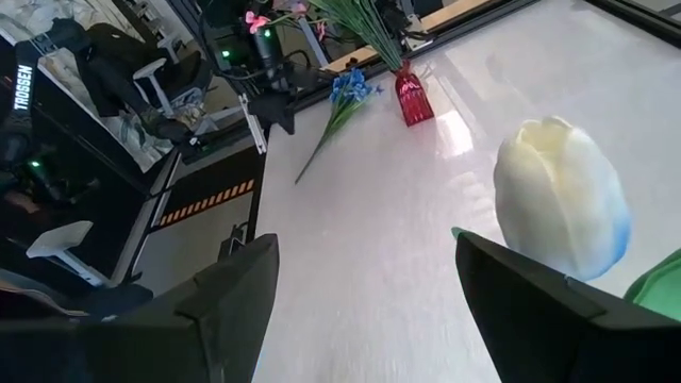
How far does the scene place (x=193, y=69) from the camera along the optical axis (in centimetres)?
268.5

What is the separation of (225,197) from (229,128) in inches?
59.70

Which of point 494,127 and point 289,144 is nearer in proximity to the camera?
point 494,127

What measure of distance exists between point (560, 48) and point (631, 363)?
70.1cm

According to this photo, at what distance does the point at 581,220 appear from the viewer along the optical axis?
86mm

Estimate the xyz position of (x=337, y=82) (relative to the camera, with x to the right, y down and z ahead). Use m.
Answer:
(-0.005, -0.244, 0.784)

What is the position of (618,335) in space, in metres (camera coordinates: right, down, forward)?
(0.044, 0.023, 0.055)

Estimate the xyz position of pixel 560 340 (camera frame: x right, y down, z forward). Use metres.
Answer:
(0.043, 0.030, 0.067)

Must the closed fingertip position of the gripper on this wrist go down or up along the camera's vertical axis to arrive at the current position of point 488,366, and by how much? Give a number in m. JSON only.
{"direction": "down", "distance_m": 0.160}

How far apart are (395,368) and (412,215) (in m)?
0.211

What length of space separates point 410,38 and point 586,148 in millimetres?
800

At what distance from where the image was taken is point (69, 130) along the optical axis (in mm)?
2385

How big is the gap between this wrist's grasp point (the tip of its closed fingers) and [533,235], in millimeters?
45

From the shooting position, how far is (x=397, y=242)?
49.2 centimetres

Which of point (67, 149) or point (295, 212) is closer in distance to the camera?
point (295, 212)

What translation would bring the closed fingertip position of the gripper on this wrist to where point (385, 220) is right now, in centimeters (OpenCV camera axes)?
(5.9, 2.8, 41.8)

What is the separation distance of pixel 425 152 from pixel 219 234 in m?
1.819

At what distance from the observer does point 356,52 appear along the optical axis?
94.2 cm

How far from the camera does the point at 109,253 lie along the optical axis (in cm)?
238.2

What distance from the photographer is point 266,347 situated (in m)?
0.479

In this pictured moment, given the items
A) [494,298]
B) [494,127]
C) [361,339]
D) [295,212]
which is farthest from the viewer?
[295,212]

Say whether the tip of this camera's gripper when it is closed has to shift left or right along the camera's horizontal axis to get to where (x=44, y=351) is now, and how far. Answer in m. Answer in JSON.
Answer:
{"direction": "left", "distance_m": 0.040}

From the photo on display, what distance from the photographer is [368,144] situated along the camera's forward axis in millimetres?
667

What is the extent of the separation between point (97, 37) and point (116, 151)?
81.8 centimetres

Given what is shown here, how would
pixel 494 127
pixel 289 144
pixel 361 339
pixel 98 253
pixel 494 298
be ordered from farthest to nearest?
pixel 98 253 > pixel 289 144 > pixel 494 127 > pixel 361 339 > pixel 494 298

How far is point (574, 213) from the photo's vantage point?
86 millimetres

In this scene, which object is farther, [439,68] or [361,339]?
[439,68]
